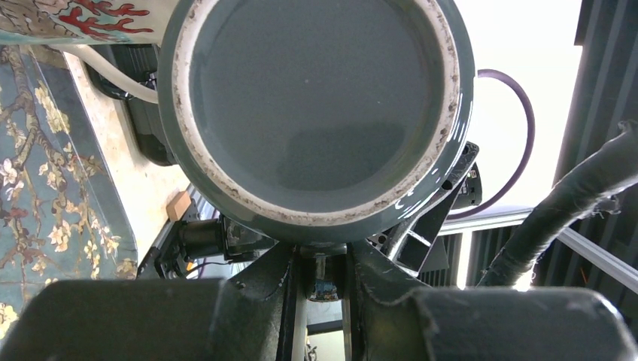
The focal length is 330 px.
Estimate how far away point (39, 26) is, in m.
0.20
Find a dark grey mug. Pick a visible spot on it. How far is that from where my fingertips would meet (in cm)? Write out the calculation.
Where the fingertips would meet: at (324, 222), depth ≈ 14.9 cm
Dark grey mug: at (315, 92), depth ≈ 9.9 cm
Ahead = object depth - fingertip depth = 9.9 - 14.9 = -5.0 cm
Right of the fingertips ≈ -0.3 cm
Down from the fingertips ≈ -4.6 cm
Straight-line distance = √(ahead² + right² + down²) = √((-5.0)² + (-0.3)² + (-4.6)²) = 6.8 cm
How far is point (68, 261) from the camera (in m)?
0.27
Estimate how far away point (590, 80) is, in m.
2.04
